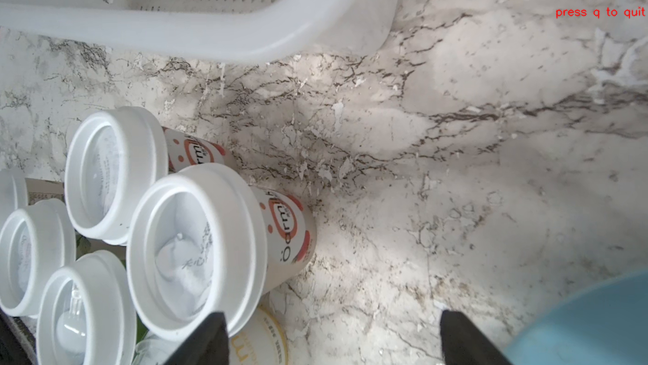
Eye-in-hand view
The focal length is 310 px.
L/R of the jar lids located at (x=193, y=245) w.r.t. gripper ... left
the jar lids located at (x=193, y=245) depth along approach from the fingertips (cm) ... 5.1
